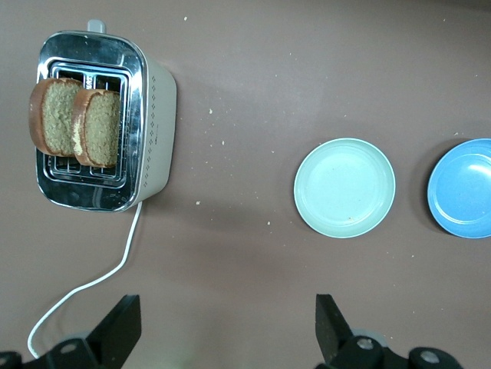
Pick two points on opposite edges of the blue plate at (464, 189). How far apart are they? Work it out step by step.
Actual span ≈ 18.3 cm
Edges: (458, 144), (458, 236)
Span in the image = 236 - 144 = 92 px
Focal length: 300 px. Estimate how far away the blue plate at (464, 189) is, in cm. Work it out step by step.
Distance from the camera = focal length × actual span / span in the image = 300 × 18.3 / 92 = 59.7 cm
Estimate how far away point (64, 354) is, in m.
0.100
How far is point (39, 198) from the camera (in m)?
0.614
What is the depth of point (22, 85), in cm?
57.9
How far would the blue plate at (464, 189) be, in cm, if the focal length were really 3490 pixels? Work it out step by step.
Distance from the camera = focal length × actual span / span in the image = 3490 × 18.3 / 92 = 694.2 cm
